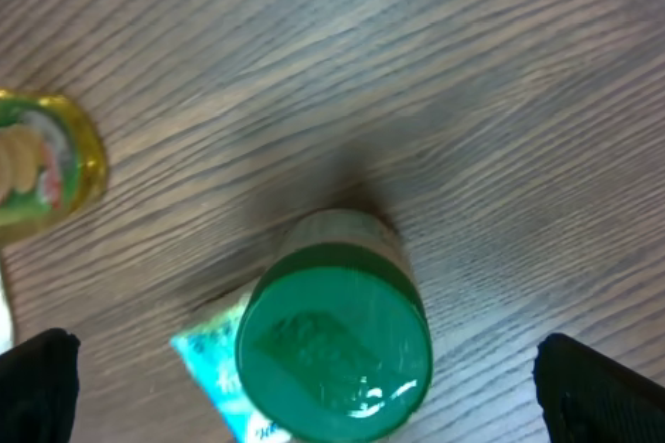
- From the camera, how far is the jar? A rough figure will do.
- 6 in.
